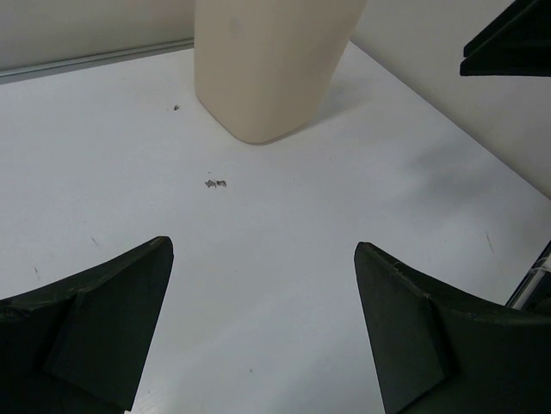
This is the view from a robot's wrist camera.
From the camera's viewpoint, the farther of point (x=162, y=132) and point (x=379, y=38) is point (x=379, y=38).
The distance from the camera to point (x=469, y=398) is 2.6 inches.
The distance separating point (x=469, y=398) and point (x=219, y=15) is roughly 18.0 inches.
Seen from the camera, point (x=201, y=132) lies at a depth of 21.1 inches.
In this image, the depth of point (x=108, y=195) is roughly 16.9 inches.
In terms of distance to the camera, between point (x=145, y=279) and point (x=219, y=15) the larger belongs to point (x=219, y=15).
